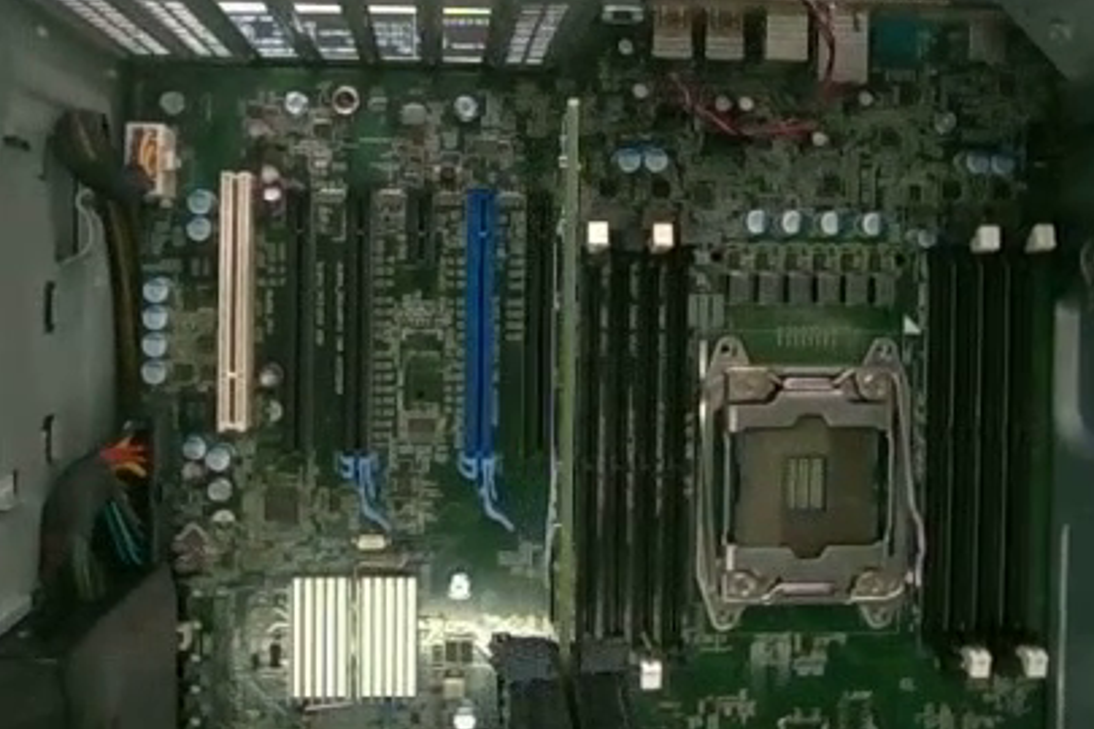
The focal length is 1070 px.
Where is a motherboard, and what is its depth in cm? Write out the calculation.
Pixel: (638, 346)
Opposite edges: (146, 402), (1040, 412)
Span in pixels = sqrt((1040 - 146)^2 + (412 - 402)^2) = 894 px
Actual span ≈ 31.3 cm
Depth = focal length * actual span / span in pixels = 1070 * 31.3 / 894 = 37.5 cm
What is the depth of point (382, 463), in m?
0.37
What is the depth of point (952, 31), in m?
0.37
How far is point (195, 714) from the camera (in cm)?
36.2
